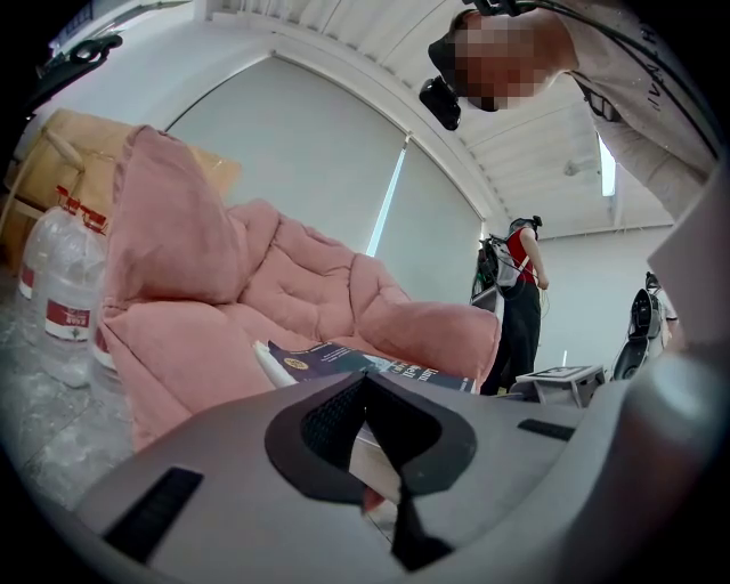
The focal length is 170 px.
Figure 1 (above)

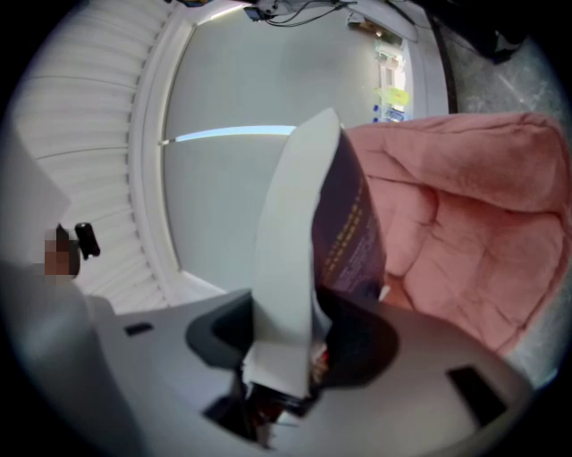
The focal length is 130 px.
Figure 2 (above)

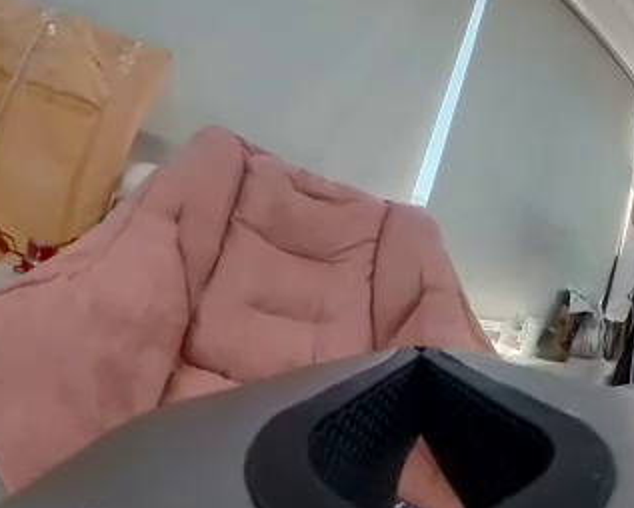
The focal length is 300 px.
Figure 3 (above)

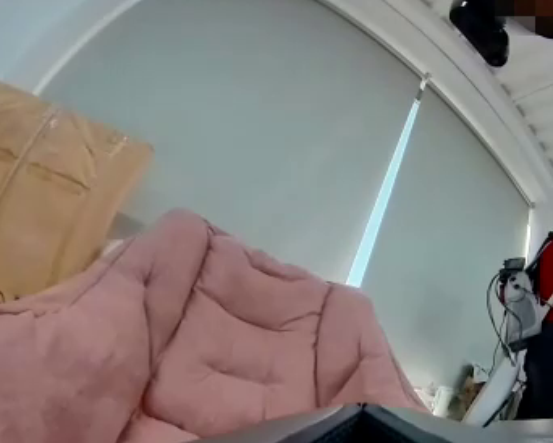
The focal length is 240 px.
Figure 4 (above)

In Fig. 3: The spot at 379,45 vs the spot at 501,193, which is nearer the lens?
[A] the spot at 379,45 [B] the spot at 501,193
A
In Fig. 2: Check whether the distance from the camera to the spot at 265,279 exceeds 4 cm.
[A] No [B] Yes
B
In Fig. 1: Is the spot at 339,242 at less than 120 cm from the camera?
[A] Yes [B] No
A
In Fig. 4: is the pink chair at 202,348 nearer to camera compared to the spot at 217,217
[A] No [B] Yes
B
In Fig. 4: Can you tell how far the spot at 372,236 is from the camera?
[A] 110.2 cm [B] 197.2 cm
A
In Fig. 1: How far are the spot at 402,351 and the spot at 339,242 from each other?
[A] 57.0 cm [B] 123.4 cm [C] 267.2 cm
A
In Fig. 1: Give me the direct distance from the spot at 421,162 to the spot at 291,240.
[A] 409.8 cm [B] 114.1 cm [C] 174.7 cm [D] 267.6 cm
C
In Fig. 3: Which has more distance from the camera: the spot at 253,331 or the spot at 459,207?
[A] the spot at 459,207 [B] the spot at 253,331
A
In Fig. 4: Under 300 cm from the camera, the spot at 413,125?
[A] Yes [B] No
A
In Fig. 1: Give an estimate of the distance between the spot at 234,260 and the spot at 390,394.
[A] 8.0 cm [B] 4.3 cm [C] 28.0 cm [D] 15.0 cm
C
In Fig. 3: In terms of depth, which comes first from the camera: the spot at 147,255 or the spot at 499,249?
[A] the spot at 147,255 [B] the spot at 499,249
A
